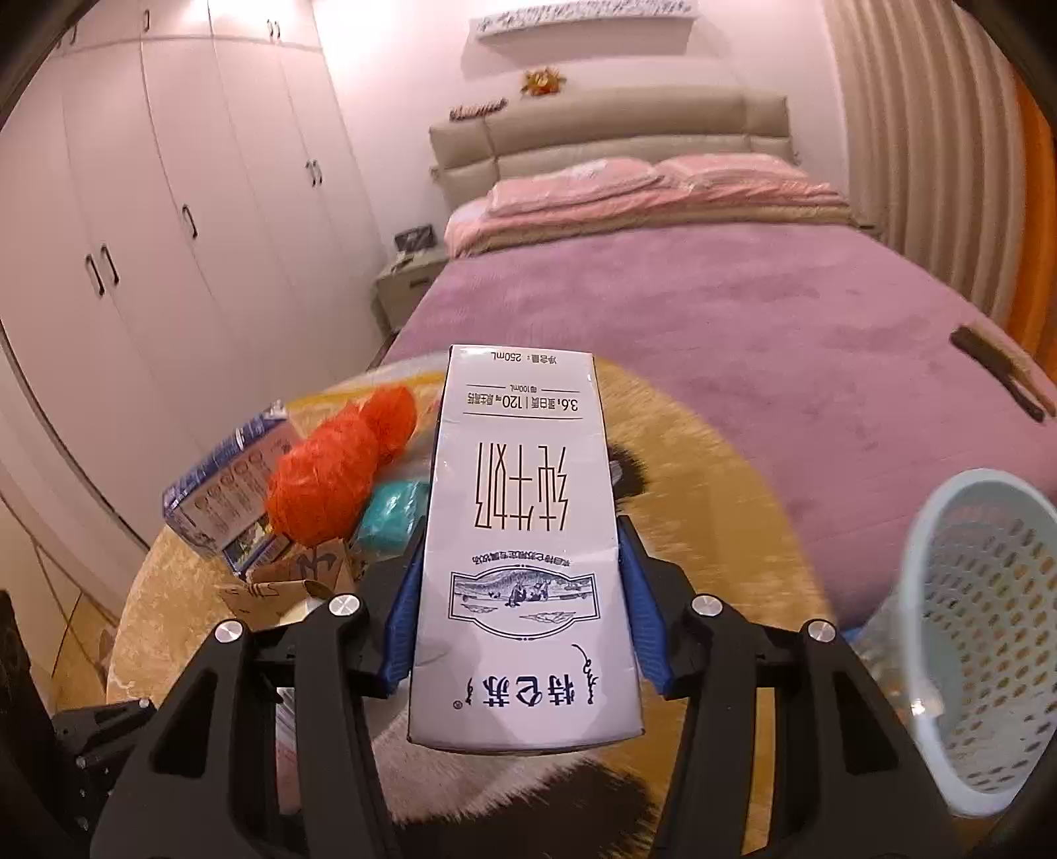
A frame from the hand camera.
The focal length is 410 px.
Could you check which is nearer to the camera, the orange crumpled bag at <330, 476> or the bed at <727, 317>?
The orange crumpled bag

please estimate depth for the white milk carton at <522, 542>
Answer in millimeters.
Approx. 100 mm

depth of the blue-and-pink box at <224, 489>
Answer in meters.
Approx. 0.234 m

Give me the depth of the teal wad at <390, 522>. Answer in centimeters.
Approx. 21.9 cm

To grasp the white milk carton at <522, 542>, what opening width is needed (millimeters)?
Approx. 50 mm

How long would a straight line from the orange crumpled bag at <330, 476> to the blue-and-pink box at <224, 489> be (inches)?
Approx. 4.3 in

